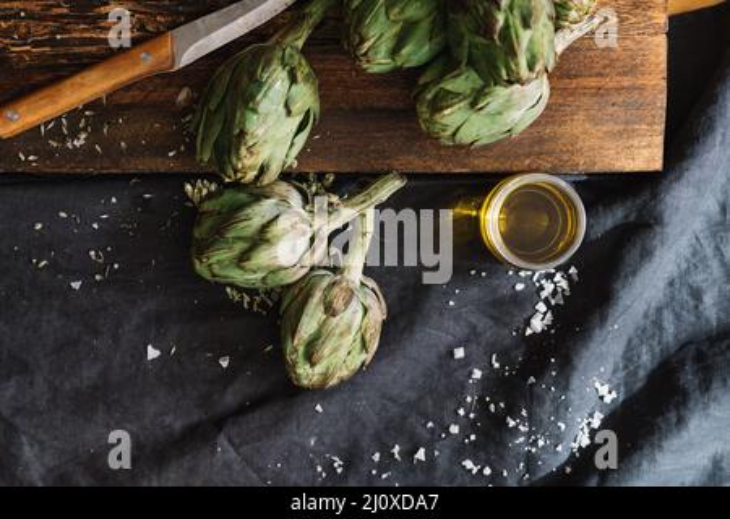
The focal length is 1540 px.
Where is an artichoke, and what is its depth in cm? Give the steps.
Pixel: (271, 231)
Edges: (193, 253), (404, 182)
Size in pixels = √((404 − 193)² + (253 − 182)²) = 223 px
Physical size ≈ 13.9 cm
Distance from the camera = focal length × physical size / size in pixels = 1540 × 13.9 / 223 = 96.0 cm
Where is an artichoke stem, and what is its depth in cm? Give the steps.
Pixel: (365, 200)
Edges: (328, 226), (403, 175)
Size in pixels = √((403 − 328)² + (226 − 175)²) = 91 px
Physical size ≈ 5.8 cm
Distance from the camera = focal length × physical size / size in pixels = 1540 × 5.8 / 91 = 98.2 cm
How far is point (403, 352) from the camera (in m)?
1.032
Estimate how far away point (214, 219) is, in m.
0.972
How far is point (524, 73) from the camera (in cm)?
89.5
